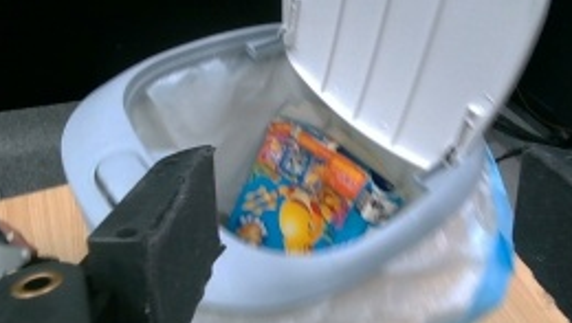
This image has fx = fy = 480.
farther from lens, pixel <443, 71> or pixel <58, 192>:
Pixel <58, 192>.
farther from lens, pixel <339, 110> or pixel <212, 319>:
Pixel <339, 110>.
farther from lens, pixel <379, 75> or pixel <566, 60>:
Pixel <566, 60>.
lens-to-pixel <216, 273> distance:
18.5cm.
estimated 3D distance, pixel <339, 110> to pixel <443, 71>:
8.5cm.
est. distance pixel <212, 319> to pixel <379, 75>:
16.2cm.
